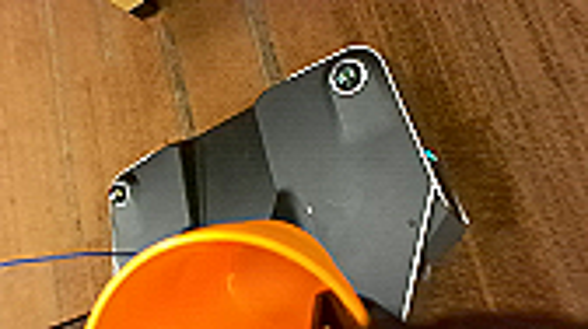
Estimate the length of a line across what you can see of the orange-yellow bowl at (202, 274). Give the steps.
Physical size ≈ 8.3 cm
Edges: (117, 274), (341, 274)
Size in pixels = 341 - 117 = 224 px
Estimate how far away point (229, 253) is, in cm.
16.0
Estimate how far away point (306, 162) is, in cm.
47.3
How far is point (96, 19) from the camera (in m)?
1.161
